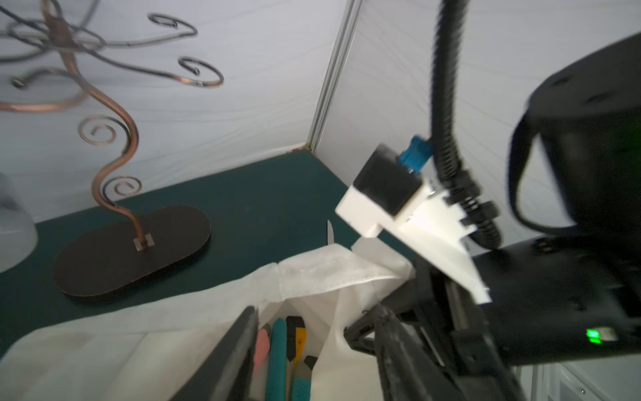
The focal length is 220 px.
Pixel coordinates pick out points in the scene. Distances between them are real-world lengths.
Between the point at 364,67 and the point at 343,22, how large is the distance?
4.51 inches

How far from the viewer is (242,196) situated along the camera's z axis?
1.775 ft

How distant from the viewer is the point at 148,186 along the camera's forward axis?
1.596 feet

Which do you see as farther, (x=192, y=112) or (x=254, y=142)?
(x=254, y=142)

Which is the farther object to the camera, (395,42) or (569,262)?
(395,42)

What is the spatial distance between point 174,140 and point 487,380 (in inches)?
22.02

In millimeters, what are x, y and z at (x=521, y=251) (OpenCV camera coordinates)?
(117, 30, 128)

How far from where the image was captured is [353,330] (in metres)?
0.18

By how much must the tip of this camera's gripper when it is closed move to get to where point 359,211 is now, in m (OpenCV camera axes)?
(0.025, -0.041, 0.038)

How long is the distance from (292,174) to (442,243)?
1.810 ft

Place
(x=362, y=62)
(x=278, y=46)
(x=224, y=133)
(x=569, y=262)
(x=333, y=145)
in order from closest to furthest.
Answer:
(x=569, y=262), (x=278, y=46), (x=224, y=133), (x=362, y=62), (x=333, y=145)

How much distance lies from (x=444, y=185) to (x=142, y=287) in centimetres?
43.9

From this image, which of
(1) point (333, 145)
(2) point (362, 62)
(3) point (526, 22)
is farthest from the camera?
(1) point (333, 145)

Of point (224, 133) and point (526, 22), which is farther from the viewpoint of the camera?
point (224, 133)

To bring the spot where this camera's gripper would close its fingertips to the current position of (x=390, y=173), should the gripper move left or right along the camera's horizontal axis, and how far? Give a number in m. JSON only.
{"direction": "right", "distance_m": 0.040}

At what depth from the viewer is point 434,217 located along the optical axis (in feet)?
0.41

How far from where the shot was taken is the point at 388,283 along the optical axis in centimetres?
15.7

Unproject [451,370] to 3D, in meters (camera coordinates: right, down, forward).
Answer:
(0.068, 0.082, 0.112)

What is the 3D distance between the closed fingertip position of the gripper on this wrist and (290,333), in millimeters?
322

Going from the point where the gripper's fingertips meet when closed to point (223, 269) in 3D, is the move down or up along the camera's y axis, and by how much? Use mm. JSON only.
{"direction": "down", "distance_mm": 75}

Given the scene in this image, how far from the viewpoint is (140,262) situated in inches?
14.21

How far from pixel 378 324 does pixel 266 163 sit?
60.0cm

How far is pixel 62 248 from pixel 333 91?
2.228 ft

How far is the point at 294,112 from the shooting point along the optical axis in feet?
2.19

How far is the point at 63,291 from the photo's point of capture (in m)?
0.31

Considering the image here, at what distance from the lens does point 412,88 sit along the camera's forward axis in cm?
53.0

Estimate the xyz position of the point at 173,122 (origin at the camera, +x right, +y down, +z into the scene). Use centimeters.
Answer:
(-28.8, -13.6, 44.9)
